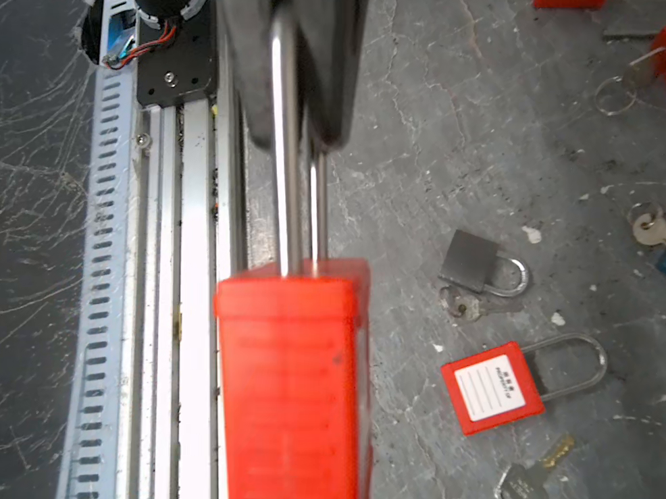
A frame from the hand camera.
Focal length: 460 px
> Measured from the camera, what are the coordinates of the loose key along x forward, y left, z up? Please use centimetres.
(25.5, -12.1, -10.6)
